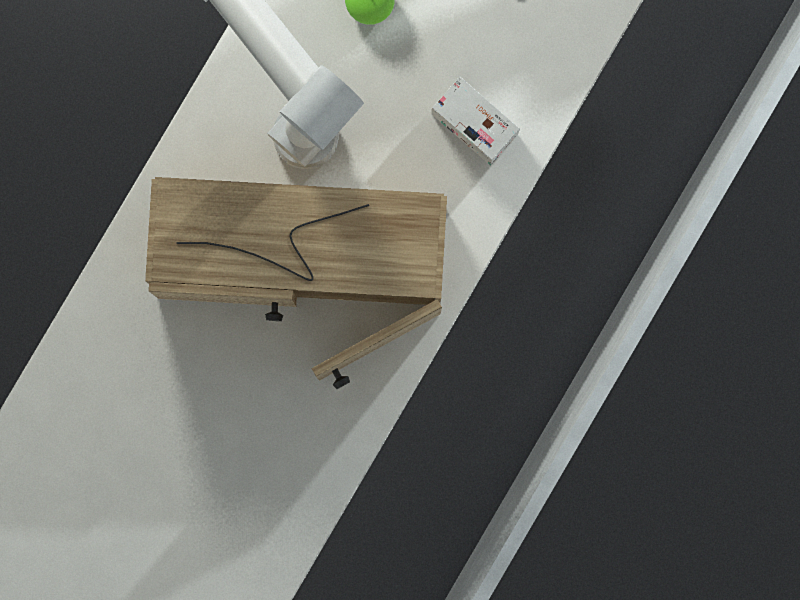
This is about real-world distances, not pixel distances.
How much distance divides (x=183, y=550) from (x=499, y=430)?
0.92m

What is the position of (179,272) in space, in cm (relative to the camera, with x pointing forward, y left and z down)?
(456.3, 32.7, -4.1)

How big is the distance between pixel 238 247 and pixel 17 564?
2.026ft

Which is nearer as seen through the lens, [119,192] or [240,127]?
[240,127]

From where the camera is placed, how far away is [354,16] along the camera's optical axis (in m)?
4.73

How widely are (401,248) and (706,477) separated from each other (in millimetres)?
1123

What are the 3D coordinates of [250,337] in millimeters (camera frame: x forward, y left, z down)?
(4747, 231, 58)

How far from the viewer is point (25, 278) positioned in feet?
18.01

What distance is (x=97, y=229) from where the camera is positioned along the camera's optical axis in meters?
5.50

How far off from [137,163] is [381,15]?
36.07 inches

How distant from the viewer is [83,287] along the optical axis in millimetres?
4752

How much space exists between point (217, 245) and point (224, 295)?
7.5 cm

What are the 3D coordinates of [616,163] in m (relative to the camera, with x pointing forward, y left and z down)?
(5.501, -0.387, -0.244)

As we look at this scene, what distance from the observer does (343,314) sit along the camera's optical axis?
4.75 metres

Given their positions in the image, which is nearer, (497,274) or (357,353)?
(357,353)

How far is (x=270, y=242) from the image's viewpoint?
14.979 feet

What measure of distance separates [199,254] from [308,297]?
0.24m

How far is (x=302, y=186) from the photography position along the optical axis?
4.57 metres

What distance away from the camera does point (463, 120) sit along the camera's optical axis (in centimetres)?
468.6

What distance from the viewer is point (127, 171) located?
18.049ft

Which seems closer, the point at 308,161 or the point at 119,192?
the point at 308,161
